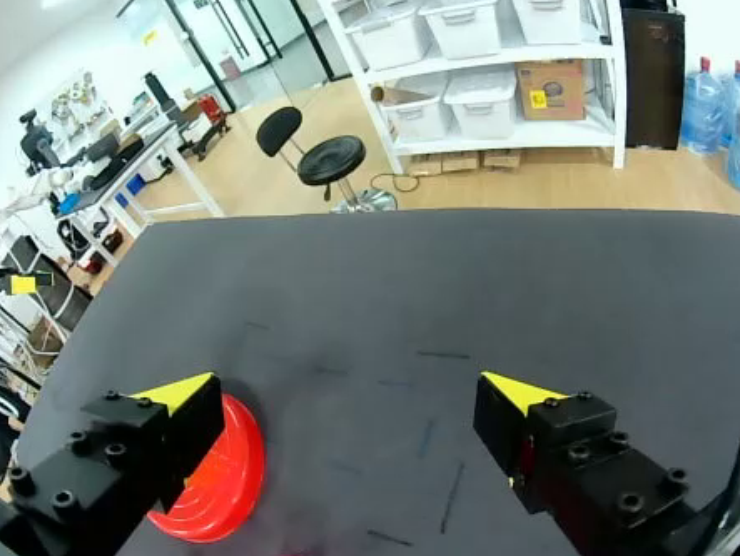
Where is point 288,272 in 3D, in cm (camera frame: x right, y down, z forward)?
(-10.3, -0.6, 43.7)

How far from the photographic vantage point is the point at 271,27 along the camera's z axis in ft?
10.041

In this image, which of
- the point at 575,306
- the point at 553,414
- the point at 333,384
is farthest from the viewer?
the point at 333,384

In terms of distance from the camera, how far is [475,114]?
50.03 inches

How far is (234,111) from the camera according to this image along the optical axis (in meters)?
3.952

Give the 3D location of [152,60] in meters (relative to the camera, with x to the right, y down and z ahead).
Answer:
(-2.879, -2.841, 3.361)

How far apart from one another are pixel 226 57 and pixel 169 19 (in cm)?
98.3

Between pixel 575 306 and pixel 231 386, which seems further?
pixel 231 386

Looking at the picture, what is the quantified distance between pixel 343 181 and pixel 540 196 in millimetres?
903

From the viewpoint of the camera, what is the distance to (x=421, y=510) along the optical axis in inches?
8.50

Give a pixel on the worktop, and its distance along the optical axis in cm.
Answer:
(515, 284), 30.8 cm

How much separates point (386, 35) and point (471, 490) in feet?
4.687

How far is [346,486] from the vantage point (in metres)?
0.247

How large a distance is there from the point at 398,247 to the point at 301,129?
261.5cm

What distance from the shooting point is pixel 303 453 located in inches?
11.00

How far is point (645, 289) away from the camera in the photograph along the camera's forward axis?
245 mm

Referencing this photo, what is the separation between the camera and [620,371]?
0.218 metres
